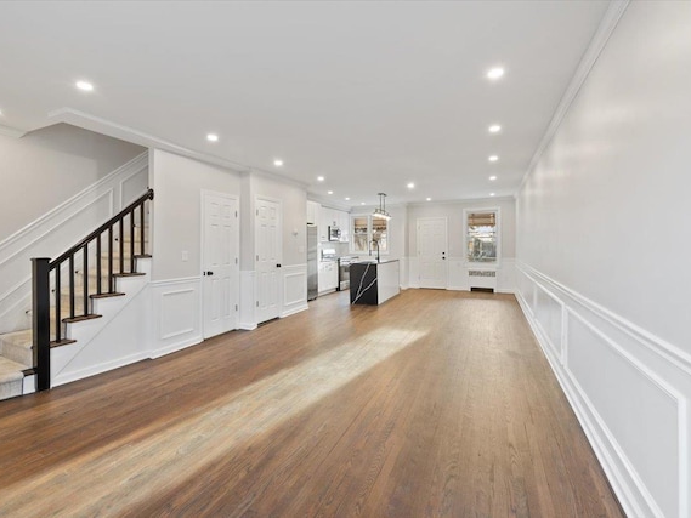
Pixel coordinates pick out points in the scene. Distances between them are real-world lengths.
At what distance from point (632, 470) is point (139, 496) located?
2465mm

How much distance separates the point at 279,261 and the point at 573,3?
497 centimetres

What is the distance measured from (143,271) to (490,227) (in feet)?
27.2

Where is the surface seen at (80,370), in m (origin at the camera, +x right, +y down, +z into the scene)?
(-2.63, 1.11, 3.16)

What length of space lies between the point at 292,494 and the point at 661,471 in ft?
5.40

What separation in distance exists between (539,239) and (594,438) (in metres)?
2.94

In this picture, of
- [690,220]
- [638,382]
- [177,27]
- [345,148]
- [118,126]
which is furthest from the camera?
[345,148]

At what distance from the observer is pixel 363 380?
10.3 ft

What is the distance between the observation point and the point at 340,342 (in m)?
4.34

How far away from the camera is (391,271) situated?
8100mm

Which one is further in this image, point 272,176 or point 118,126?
point 272,176

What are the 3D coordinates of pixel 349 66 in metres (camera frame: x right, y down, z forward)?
(0.02, -1.40, 2.36)

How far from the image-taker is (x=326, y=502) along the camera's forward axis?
165cm

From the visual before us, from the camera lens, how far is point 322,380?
10.3 ft

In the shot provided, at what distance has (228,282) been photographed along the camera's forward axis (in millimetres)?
4987

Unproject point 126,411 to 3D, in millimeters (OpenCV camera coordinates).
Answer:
(-1738, 1213, 2538)

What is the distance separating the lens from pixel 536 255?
4858 mm

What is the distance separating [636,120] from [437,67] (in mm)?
1303

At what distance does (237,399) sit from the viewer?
8.96 ft

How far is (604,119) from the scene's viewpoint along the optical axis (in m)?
2.05

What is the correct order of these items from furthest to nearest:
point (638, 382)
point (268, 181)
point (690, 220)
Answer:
point (268, 181) → point (638, 382) → point (690, 220)

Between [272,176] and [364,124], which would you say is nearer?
[364,124]

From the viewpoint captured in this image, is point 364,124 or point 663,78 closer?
point 663,78
